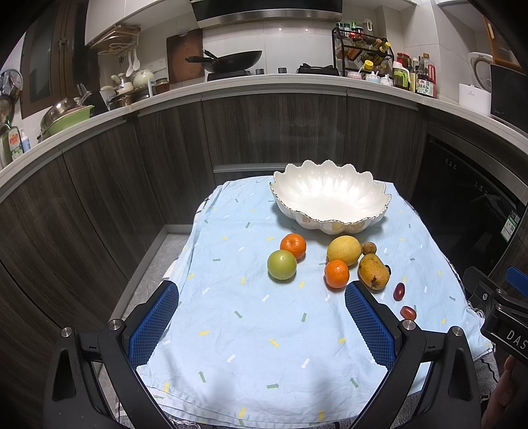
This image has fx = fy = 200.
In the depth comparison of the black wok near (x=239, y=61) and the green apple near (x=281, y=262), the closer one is the green apple.
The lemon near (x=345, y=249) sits 12 inches from the camera.
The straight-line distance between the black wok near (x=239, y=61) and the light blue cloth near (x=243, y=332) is 42 inches.
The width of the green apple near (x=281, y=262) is 2 inches.
